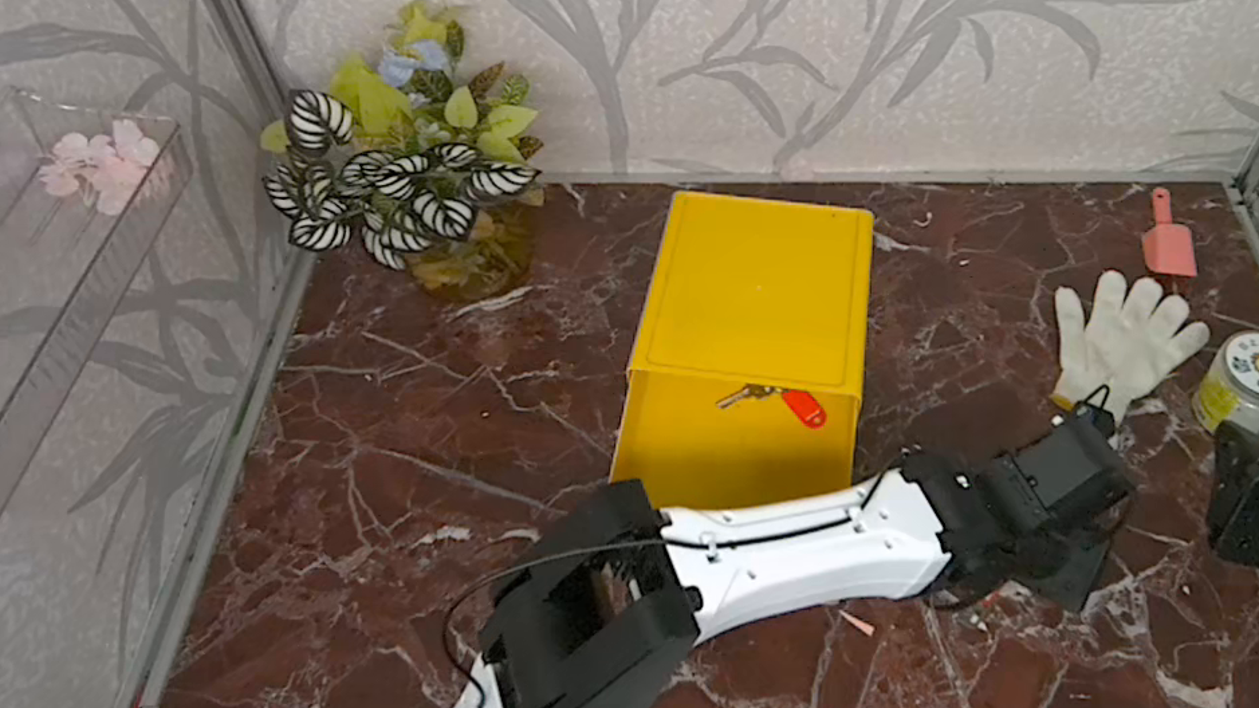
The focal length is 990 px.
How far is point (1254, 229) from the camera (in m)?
1.232
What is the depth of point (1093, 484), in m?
0.634
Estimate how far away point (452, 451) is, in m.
0.995
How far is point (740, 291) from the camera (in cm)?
84.4
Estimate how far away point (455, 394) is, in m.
1.037
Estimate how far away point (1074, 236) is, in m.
1.175
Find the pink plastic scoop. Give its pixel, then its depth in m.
(1171, 252), 1.132 m
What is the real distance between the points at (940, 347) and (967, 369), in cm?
3.7
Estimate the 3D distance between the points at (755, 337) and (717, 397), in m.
0.075
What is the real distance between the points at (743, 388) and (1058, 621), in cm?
35.6
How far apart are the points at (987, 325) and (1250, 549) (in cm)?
52.5
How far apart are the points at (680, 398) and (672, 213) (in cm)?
16.9
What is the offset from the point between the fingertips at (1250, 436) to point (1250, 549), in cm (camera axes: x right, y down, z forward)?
-4.2, 5.3, -8.1
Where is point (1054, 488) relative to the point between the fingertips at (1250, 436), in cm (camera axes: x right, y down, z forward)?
-14.1, 2.9, -2.7
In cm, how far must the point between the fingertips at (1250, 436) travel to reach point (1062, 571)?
17.0
